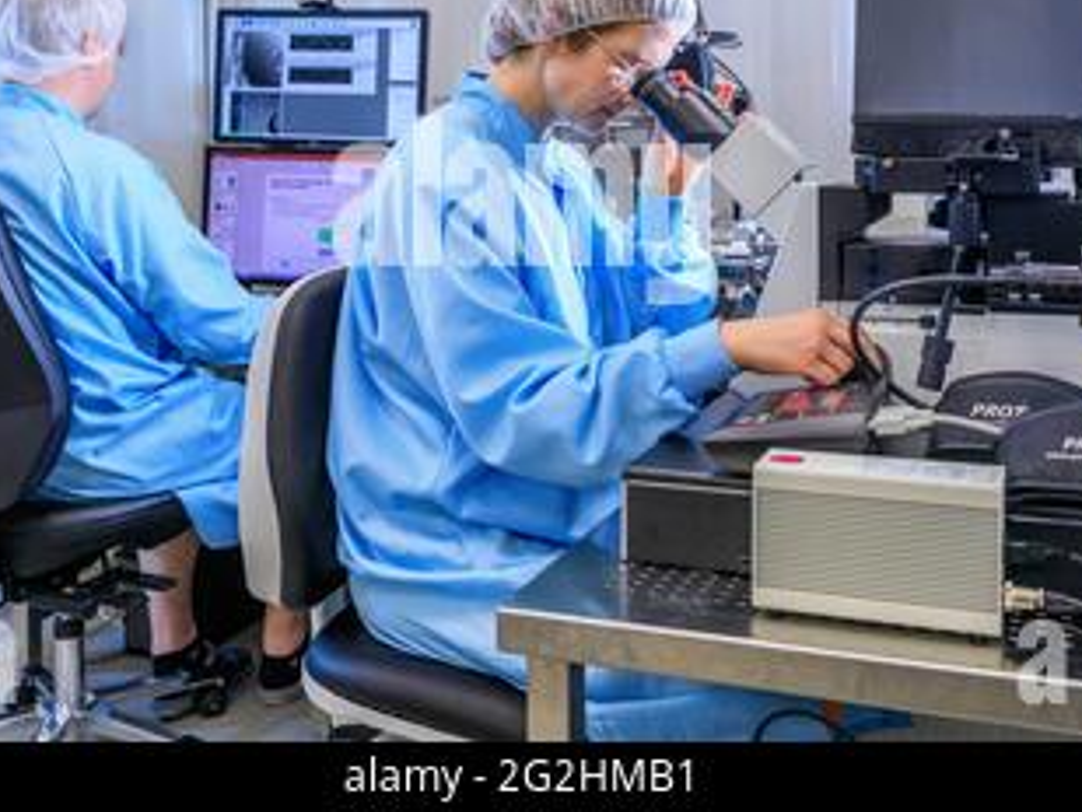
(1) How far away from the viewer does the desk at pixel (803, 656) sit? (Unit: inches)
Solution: About 67.8 inches.
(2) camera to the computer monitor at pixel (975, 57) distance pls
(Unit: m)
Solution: About 2.379 metres.
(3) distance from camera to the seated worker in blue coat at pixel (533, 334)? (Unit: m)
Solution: About 2.208 metres.
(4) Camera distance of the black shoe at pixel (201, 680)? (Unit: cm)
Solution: About 360.3 centimetres.
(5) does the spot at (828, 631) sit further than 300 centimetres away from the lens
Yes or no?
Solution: No.
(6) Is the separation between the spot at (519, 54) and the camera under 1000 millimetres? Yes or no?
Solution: No.
